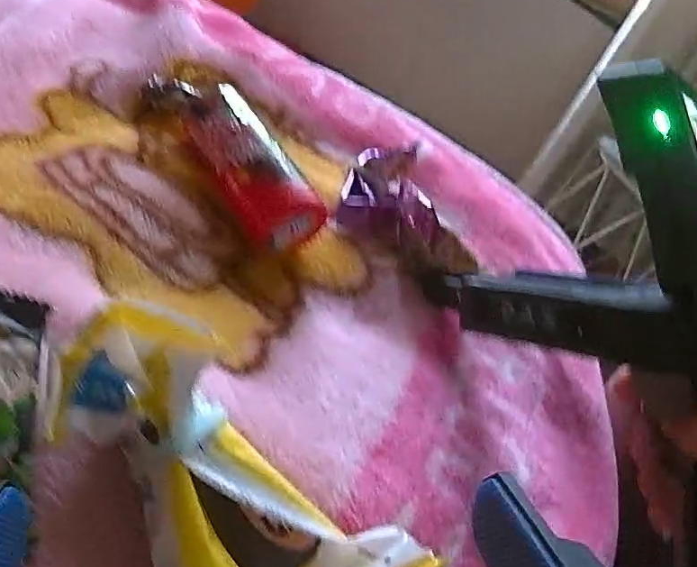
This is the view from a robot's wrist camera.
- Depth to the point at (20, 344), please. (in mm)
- approximately 124 mm
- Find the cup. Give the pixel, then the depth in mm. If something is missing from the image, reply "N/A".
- N/A
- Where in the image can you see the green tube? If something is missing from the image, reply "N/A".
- N/A
